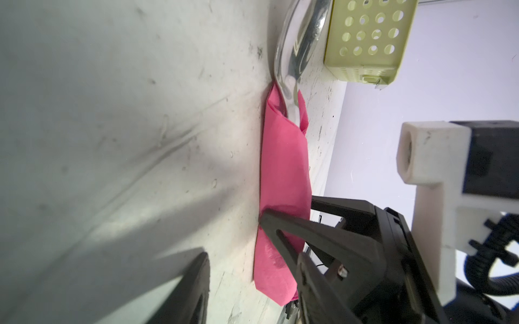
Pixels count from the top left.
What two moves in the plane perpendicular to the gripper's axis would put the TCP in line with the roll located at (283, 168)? right 2.1 centimeters, up 2.6 centimeters
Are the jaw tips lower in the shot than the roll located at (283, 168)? yes
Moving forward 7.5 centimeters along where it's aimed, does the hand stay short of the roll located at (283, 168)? no
